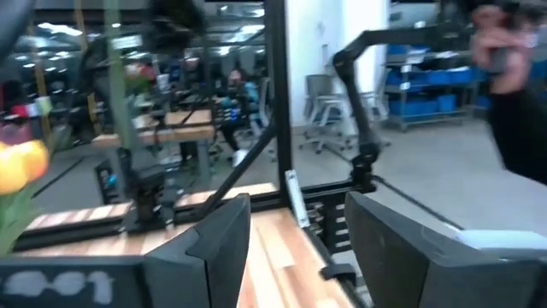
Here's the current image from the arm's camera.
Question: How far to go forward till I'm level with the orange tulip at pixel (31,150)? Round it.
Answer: 17 cm

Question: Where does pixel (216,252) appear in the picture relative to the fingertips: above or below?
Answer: below

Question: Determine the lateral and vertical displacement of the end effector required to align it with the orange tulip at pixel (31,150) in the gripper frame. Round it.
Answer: left by 26 cm, down by 3 cm

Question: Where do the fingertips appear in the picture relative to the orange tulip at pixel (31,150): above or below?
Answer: below

